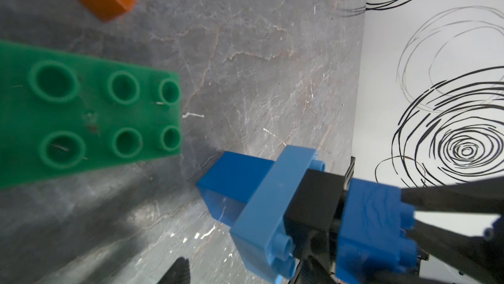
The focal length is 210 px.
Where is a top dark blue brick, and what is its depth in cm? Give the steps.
Position in the image: (372, 230)
Edges: (374, 269), (385, 185)
Span in the image = sqrt((385 - 374)^2 + (269 - 185)^2) = 85 px
Actual span ≈ 3.3 cm
Depth = focal length * actual span / span in the image = 210 * 3.3 / 85 = 8.2 cm
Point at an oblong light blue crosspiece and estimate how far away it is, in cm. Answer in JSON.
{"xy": [270, 218], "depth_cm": 8.9}
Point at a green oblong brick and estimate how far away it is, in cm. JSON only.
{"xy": [63, 112], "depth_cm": 5.5}
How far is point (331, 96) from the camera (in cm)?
33.7
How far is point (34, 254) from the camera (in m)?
0.069
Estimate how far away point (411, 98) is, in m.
0.511
